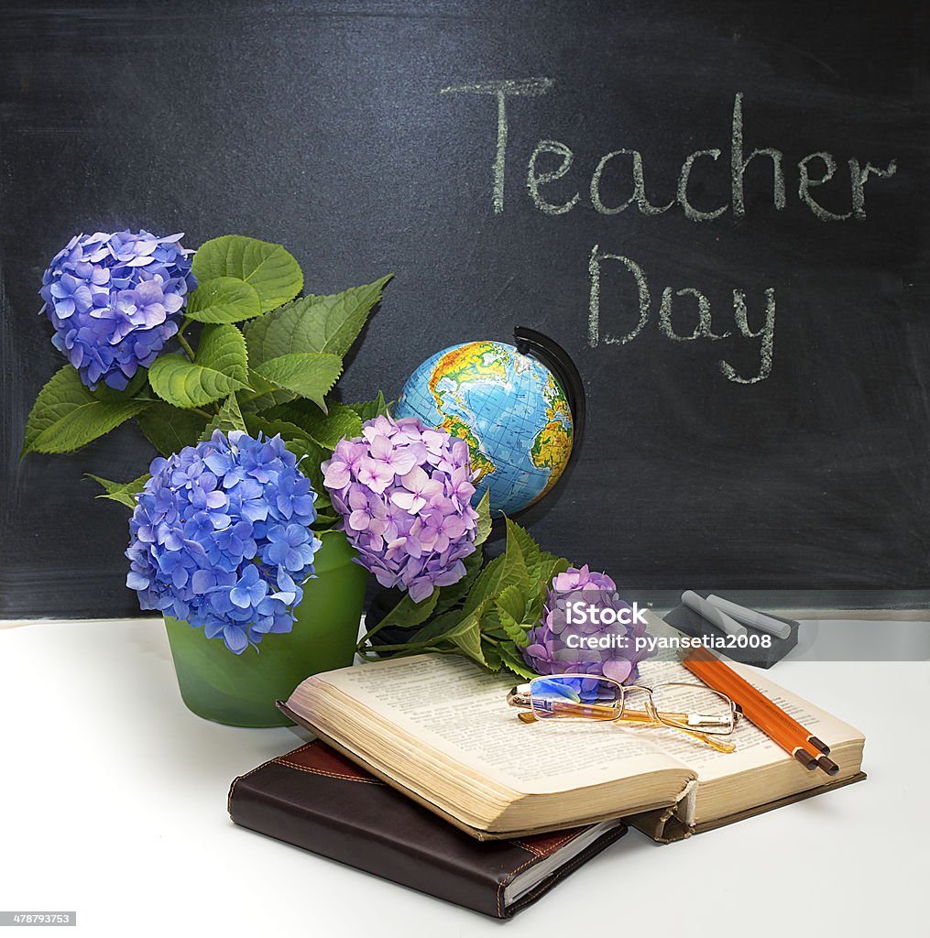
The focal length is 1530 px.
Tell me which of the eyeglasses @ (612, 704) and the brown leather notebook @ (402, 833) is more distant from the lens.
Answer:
the eyeglasses
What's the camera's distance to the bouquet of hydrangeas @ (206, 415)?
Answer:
roughly 92.1 cm
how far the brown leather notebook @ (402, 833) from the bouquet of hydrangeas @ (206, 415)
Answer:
roughly 30.5 cm
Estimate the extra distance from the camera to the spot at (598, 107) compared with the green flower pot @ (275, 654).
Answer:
roughly 19.5 cm
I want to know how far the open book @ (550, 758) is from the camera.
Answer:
roughly 76.9 cm
